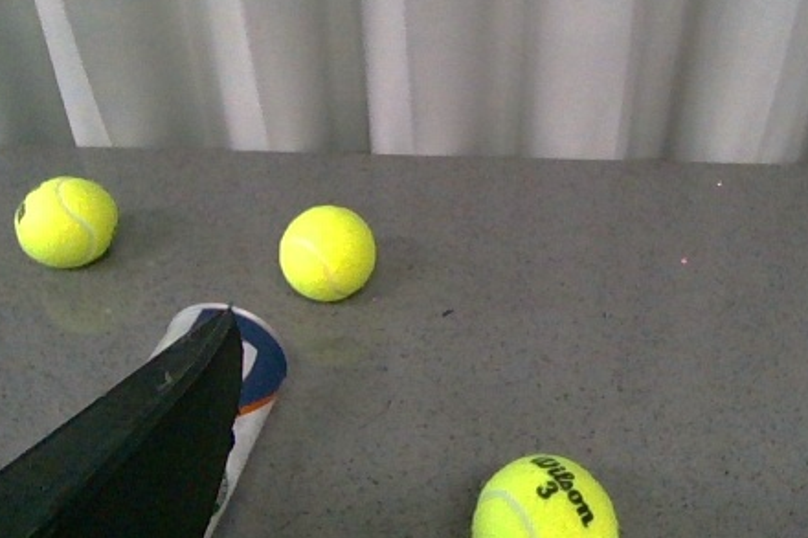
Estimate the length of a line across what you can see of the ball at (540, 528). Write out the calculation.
True span ≈ 6.8 cm
Opposite edges: (471, 528), (617, 528)
Apparent span = 617 - 471 = 146 px
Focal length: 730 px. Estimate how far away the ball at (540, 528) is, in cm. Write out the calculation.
Distance = focal length · true span / apparent span = 730 · 6.8 / 146 = 34.0 cm
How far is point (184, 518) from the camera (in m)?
0.086
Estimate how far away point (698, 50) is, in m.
0.693
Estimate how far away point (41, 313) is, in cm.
51.2
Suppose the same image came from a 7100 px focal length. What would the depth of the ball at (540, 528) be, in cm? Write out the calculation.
Distance = focal length · true span / apparent span = 7100 · 6.8 / 146 = 330.7 cm
